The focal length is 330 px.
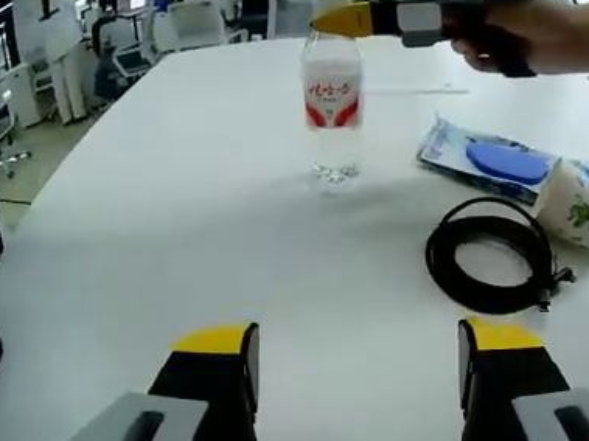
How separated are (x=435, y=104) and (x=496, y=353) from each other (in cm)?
50.8

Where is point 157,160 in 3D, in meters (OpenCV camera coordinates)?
(-0.185, -0.074, 0.407)

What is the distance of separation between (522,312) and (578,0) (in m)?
2.970

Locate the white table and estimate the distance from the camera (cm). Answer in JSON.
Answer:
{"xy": [177, 222], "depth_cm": 31.1}

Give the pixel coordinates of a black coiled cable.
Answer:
(491, 255)

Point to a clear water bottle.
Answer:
(333, 106)

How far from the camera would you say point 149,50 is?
247.1 cm

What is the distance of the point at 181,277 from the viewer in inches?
10.18

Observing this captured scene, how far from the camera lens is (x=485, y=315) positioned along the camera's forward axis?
202 mm

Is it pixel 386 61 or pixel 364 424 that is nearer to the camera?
pixel 364 424

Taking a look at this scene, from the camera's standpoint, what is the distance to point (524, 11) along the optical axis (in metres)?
0.159

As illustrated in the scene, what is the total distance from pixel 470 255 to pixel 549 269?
0.232 ft

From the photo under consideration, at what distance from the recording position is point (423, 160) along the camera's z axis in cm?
34.1

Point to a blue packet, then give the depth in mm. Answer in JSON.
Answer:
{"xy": [485, 157], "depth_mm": 335}

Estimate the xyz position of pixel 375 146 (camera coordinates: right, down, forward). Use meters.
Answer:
(0.100, -0.092, 0.393)

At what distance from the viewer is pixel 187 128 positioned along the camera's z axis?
0.479m

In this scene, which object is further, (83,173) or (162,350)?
(83,173)

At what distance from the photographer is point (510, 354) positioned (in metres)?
0.075

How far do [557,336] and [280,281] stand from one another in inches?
8.47

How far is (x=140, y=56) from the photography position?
2521mm

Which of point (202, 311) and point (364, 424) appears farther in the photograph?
point (202, 311)

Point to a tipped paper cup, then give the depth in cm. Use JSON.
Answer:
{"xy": [578, 211], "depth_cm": 20.3}
